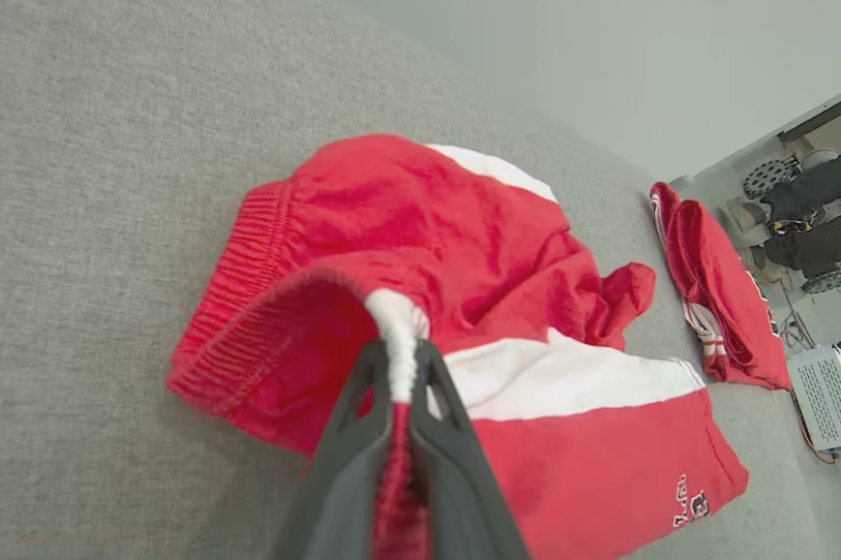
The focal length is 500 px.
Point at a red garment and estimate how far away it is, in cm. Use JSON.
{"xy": [436, 227], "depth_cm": 22.6}
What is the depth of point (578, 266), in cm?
26.7
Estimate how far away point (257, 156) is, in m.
0.218
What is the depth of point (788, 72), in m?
0.815
